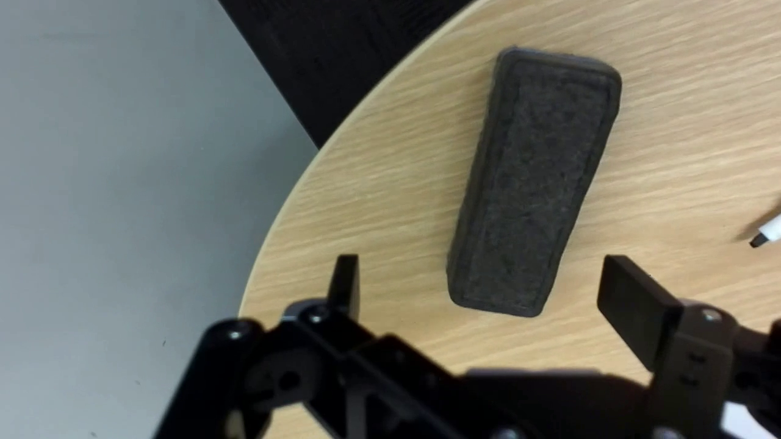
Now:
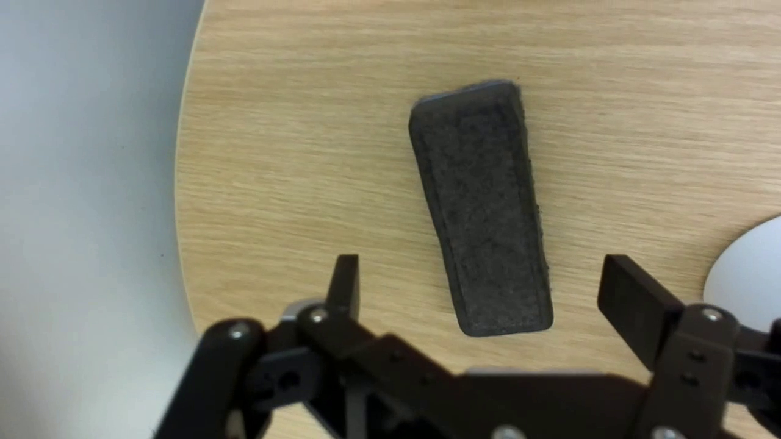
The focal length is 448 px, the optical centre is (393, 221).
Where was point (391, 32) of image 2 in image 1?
hidden
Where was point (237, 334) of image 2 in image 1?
on the gripper
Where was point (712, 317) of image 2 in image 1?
on the gripper
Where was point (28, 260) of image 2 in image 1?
out of view
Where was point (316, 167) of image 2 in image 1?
out of view
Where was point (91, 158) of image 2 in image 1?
out of view
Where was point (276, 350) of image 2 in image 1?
on the gripper
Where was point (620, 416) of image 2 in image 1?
on the gripper
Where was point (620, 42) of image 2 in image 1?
[489, 352]
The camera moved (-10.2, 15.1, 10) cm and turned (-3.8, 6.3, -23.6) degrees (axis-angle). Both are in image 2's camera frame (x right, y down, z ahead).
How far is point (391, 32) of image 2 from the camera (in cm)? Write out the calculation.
Match in image 1: hidden, so can't triangulate
Estimated depth ~ 20.7 cm
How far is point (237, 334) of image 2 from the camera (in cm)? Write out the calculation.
Match in image 1: it moves with the camera, so can't triangulate
Estimated depth ~ 10.5 cm
